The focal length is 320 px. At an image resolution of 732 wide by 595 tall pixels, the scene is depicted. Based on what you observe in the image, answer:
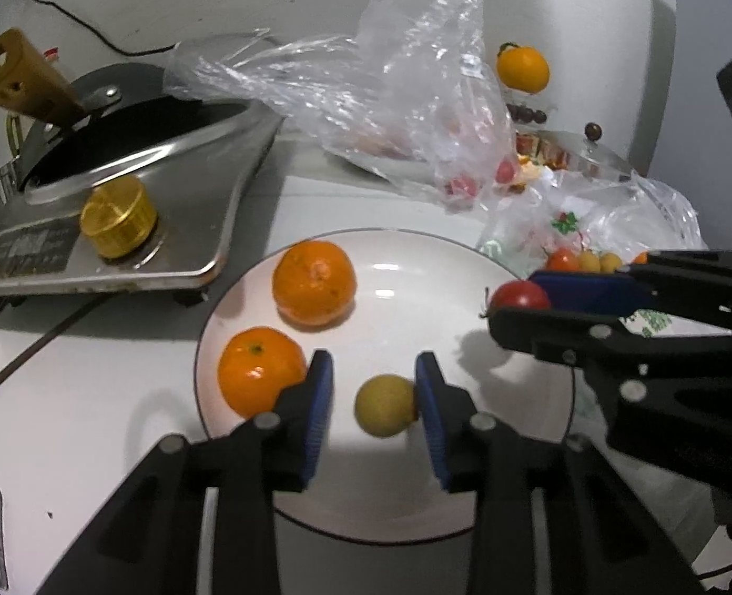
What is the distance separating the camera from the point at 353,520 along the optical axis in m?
0.093

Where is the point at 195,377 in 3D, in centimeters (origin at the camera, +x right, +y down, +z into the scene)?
(-7.1, 3.4, 11.8)

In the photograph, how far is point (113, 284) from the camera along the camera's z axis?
0.119 meters

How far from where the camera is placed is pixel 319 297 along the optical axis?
6.03 inches

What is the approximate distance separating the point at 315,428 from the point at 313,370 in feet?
0.085

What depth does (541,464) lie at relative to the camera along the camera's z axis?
0.064 meters

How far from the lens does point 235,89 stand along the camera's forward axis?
0.256 meters

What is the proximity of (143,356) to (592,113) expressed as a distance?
3.163ft

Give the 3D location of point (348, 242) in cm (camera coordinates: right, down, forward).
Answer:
(-1.1, -3.5, 20.2)

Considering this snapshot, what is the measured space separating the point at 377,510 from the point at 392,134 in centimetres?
31.2

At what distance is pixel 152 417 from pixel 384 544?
129 mm

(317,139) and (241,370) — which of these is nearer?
(241,370)

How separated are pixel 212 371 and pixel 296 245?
0.253 feet

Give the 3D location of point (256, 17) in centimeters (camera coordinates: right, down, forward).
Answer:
(-18.7, -46.4, 36.1)

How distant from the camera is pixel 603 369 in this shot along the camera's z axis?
0.227 feet

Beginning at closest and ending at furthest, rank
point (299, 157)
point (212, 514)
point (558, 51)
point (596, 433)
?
1. point (212, 514)
2. point (596, 433)
3. point (299, 157)
4. point (558, 51)

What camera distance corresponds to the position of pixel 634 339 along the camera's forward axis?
2.74 inches

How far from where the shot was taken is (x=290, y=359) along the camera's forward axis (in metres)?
0.125

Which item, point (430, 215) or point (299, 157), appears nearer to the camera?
point (430, 215)

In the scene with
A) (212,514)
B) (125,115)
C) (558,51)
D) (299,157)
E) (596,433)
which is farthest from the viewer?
(558,51)

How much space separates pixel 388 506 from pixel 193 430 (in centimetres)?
9.8

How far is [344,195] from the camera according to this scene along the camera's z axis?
317mm

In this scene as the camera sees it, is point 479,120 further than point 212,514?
Yes
